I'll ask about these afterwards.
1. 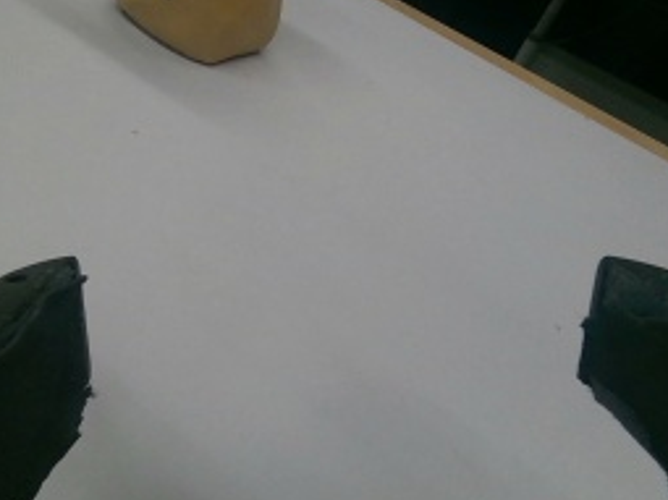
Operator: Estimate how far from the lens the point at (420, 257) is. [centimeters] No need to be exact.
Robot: ~22 centimetres
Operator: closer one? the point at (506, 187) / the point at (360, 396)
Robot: the point at (360, 396)
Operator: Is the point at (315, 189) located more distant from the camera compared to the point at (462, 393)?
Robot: yes
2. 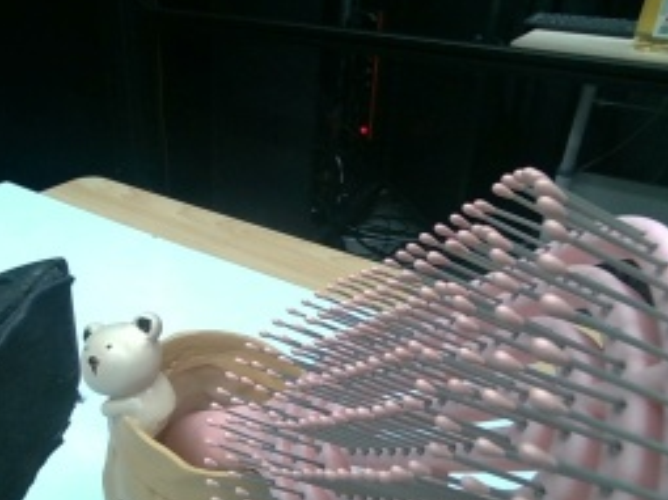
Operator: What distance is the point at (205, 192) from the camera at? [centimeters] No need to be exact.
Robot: ~150 centimetres
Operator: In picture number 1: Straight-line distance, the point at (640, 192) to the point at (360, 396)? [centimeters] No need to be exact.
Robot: ~25 centimetres
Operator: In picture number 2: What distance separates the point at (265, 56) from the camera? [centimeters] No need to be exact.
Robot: ~139 centimetres
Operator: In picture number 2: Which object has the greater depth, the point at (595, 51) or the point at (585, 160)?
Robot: the point at (585, 160)
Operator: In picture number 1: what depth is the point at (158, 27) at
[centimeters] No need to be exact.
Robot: ~26 centimetres
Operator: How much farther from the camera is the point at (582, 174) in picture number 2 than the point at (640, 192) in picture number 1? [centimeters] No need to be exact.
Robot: 120 centimetres
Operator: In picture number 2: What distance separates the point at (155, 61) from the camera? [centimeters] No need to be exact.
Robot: ~132 centimetres
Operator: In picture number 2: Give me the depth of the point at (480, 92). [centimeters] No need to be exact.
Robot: ~150 centimetres
